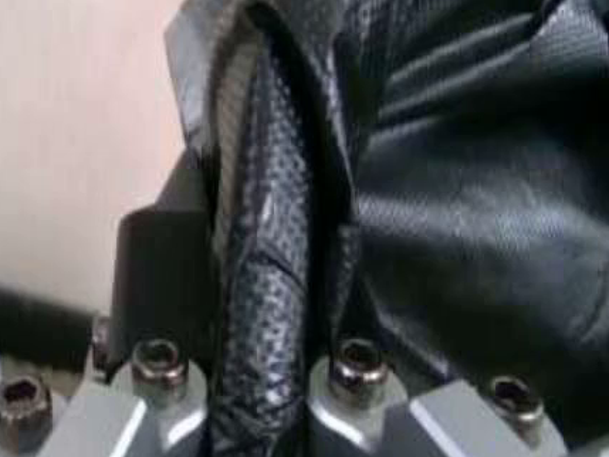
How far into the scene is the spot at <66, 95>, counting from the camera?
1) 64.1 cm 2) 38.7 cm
2
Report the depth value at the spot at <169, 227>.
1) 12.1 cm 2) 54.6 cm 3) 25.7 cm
1
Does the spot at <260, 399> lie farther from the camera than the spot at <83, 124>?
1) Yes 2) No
2
